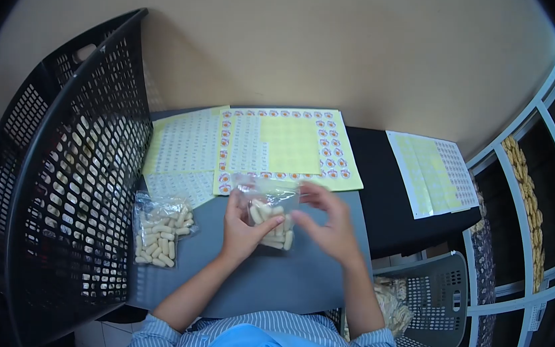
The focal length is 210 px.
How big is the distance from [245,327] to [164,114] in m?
0.546

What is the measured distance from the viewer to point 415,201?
1.742 feet

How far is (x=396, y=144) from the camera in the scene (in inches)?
24.77

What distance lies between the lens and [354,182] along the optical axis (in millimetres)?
443

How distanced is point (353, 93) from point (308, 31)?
0.234 meters

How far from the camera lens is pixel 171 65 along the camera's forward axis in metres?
0.381

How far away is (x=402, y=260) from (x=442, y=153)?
114.5cm

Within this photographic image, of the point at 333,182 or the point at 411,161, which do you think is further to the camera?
the point at 411,161

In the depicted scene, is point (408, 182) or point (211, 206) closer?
point (211, 206)

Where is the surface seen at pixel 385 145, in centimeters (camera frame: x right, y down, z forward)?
(36.9, -9.7, 63.0)

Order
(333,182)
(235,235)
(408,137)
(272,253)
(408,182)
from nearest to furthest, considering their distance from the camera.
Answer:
(235,235)
(272,253)
(333,182)
(408,182)
(408,137)

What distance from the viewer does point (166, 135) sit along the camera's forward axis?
0.466m

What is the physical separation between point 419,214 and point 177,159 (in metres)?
0.692

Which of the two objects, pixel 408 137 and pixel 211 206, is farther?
pixel 408 137

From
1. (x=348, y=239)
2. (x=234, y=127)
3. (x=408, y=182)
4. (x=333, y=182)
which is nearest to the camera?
(x=348, y=239)

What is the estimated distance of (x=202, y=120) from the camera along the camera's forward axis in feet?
1.622

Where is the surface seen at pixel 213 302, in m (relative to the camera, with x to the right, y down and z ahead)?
(-0.108, 0.217, 0.286)

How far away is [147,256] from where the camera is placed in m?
0.302

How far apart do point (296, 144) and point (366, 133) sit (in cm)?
32.5

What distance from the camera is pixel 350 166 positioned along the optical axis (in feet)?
1.538

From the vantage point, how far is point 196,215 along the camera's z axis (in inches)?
15.12

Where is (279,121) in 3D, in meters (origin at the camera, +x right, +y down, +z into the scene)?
(0.004, -0.132, 0.513)

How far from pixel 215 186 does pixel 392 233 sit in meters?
0.568
